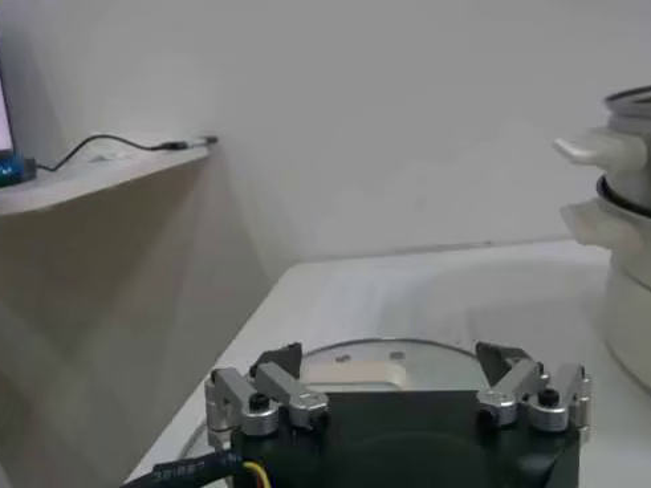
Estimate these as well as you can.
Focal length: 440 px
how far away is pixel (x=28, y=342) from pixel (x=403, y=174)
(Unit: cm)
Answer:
93.9 centimeters
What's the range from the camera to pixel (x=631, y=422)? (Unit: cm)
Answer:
29.6 centimeters
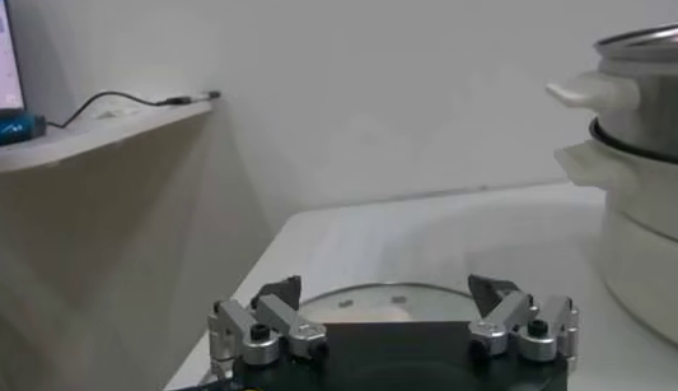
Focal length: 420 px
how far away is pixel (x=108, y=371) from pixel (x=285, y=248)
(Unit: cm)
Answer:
77.0 centimeters
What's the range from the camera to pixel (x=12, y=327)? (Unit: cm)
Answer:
109.5 centimeters
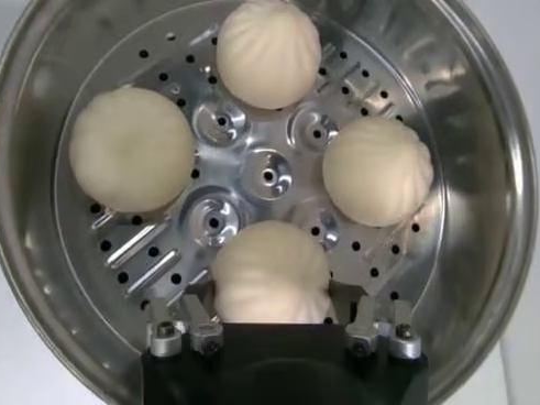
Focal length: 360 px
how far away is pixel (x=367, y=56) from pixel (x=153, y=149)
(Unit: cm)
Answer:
17.8 centimeters
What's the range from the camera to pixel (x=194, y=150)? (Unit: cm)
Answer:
24.6 centimeters
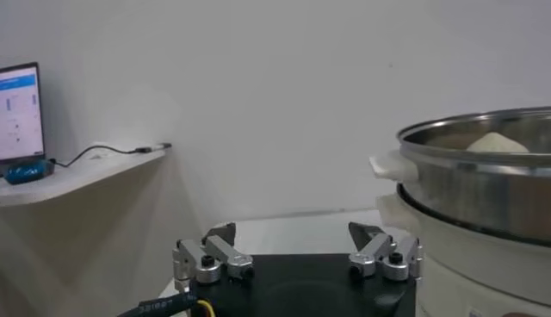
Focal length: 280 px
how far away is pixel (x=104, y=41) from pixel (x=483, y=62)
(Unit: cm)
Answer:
87.9 centimeters
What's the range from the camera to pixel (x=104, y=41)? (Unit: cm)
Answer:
71.5 centimeters
